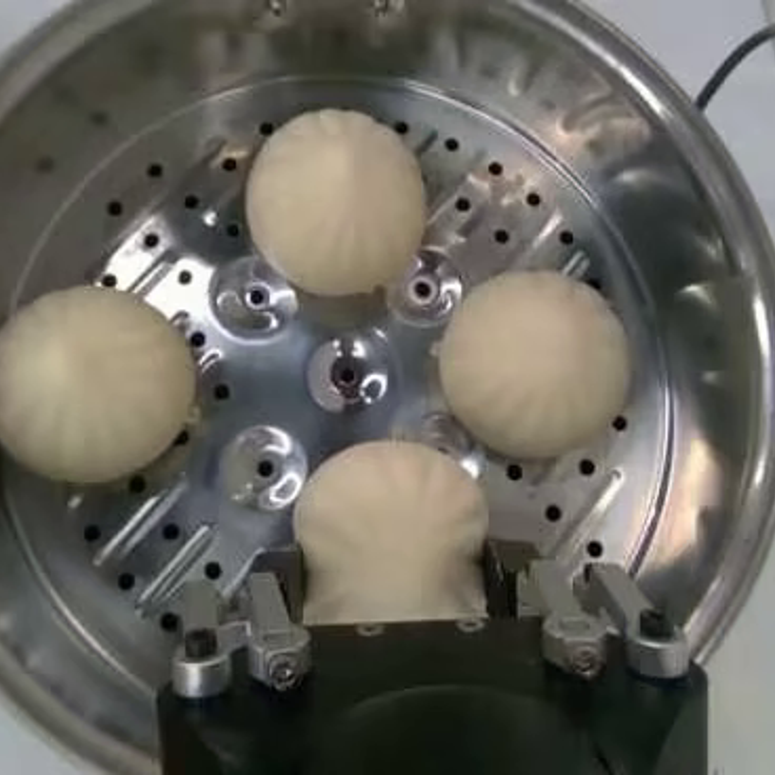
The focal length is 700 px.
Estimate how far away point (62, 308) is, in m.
0.243
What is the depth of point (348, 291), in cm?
27.6
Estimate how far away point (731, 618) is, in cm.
22.8
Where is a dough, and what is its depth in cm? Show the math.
Position in the image: (338, 213)
Edges: (336, 110), (336, 295)
Size in pixels = 295 - 110 = 185 px
True size ≈ 7.0 cm
Distance from the camera = focal length · true size / size in pixels = 700 · 7.0 / 185 = 26.5 cm
